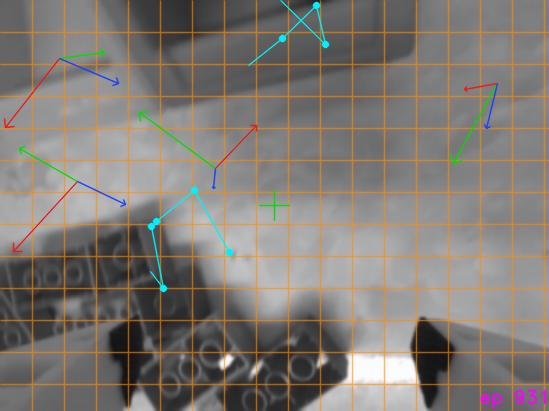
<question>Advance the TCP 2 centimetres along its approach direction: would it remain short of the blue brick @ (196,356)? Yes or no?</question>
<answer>yes</answer>
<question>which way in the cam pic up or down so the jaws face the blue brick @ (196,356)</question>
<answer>down</answer>
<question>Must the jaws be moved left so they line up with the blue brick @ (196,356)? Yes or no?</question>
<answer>yes</answer>
